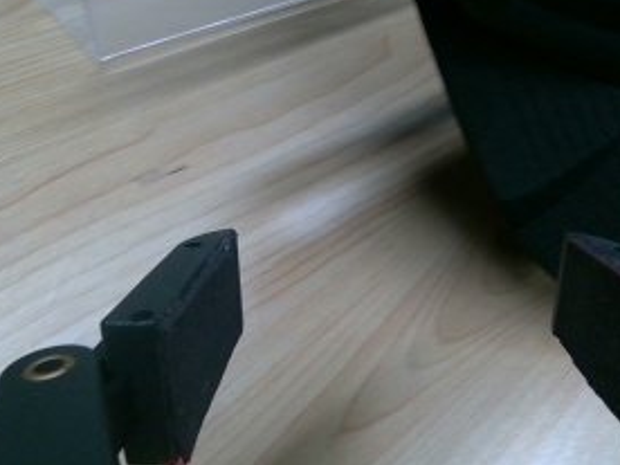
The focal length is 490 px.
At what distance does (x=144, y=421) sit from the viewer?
7.5cm

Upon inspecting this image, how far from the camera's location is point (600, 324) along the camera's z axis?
9.5 centimetres

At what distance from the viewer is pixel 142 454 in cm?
7.6

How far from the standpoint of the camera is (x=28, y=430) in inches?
2.29

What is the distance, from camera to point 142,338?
0.233 feet

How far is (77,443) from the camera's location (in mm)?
56

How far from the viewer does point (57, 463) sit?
53mm

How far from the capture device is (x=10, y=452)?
0.055 meters

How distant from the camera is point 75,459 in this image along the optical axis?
54 millimetres
